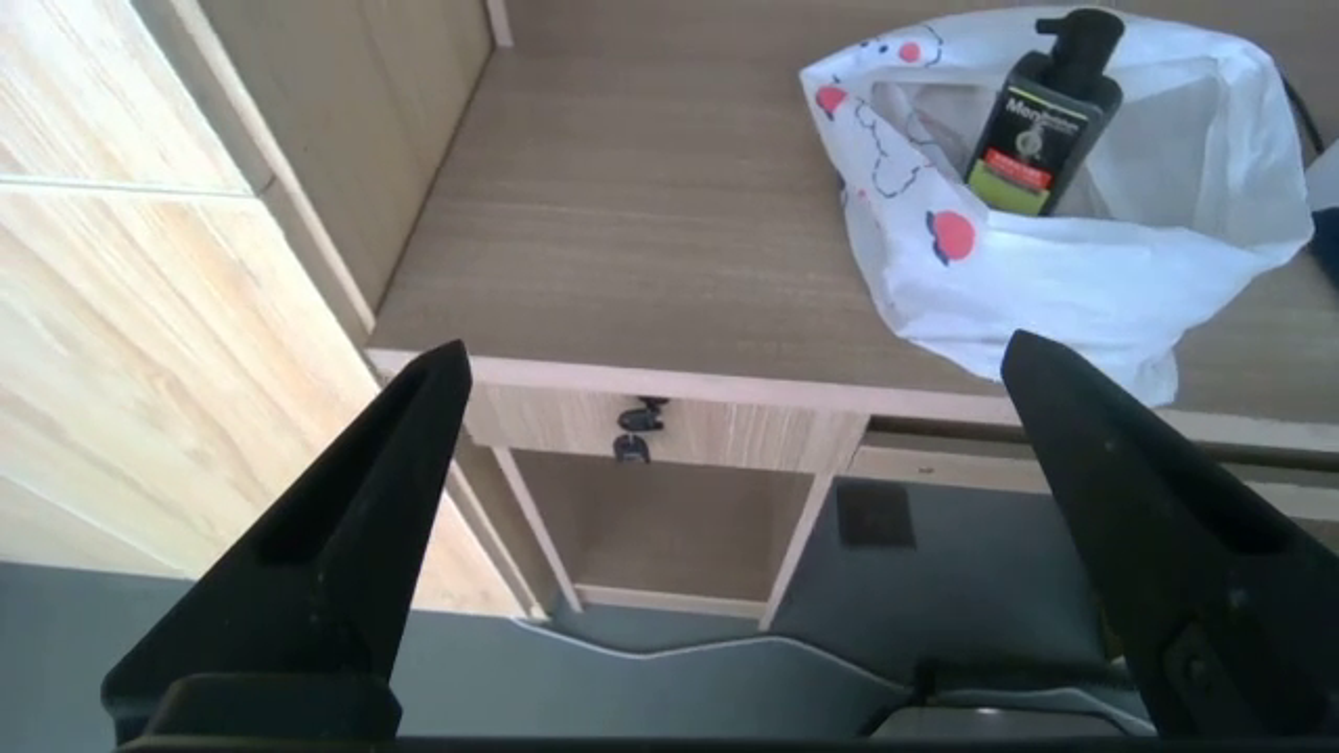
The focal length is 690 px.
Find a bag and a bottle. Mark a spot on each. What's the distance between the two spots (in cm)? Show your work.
Bag: at (973, 268), depth ~ 35.5 cm
Bottle: at (1057, 103), depth ~ 39.8 cm
Offset across the image ~ 12.5 cm
Depth offset = 39.8 - 35.5 = 4.3 cm
Straight-line distance = sqrt(offset across the image**2 + depth offset**2) = sqrt(12.5**2 + 4.3**2) = 13.2 cm
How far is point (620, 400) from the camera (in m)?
0.449
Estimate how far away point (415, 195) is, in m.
0.469
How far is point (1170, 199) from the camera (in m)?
0.464
